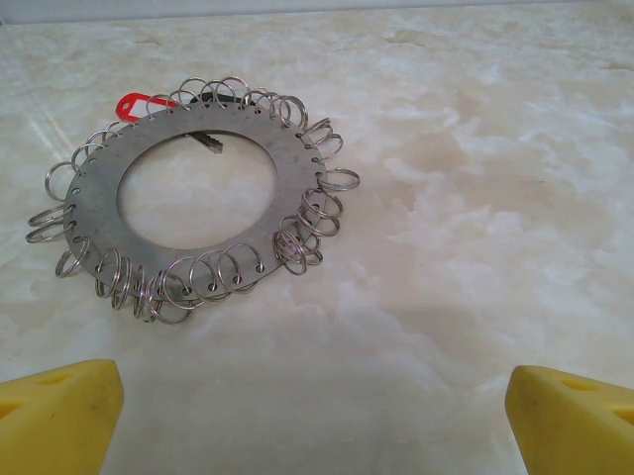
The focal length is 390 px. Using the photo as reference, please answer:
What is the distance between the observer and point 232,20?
0.348 meters

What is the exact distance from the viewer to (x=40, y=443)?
0.224 ft

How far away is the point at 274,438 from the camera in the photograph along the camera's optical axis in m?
0.140

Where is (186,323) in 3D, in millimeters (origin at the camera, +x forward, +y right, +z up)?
(169, -54, -36)

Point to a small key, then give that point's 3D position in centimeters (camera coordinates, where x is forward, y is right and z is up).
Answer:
[211,142], at (24.2, -6.1, 6.1)

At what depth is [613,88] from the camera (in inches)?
10.52

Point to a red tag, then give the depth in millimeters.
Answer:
(135, 101), 268 millimeters

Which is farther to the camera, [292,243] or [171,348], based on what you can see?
[292,243]

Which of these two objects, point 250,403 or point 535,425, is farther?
point 250,403

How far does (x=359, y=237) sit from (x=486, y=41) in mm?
232

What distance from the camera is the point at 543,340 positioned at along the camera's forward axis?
15.9 cm

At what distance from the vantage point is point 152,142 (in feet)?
0.797

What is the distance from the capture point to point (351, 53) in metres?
0.305

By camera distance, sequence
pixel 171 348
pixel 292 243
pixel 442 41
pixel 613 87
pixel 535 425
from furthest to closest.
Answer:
pixel 442 41 > pixel 613 87 > pixel 292 243 > pixel 171 348 > pixel 535 425

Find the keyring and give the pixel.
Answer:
(296,162)

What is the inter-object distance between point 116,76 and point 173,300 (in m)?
0.214

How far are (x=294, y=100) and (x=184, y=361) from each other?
0.602 feet

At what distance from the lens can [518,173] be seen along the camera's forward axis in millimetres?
218

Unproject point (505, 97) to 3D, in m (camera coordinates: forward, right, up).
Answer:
(0.263, 0.133, 0.098)

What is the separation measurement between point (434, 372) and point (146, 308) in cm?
12.6
